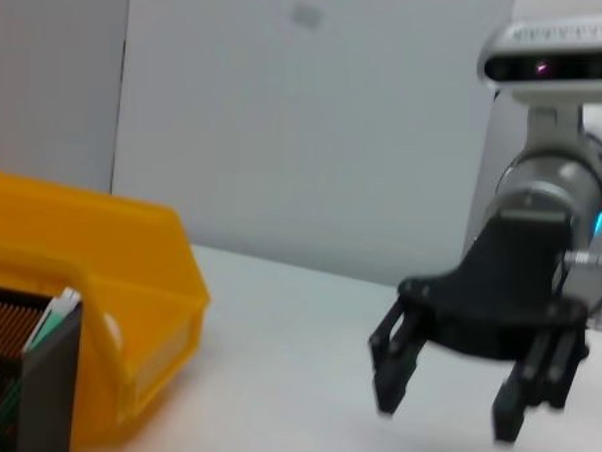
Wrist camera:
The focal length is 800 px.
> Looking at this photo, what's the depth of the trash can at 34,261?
439 millimeters
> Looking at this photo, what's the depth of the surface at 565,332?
424 millimeters
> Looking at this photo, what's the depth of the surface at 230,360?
629 millimeters
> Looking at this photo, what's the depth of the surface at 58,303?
391 millimeters
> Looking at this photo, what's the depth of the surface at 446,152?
861 millimeters
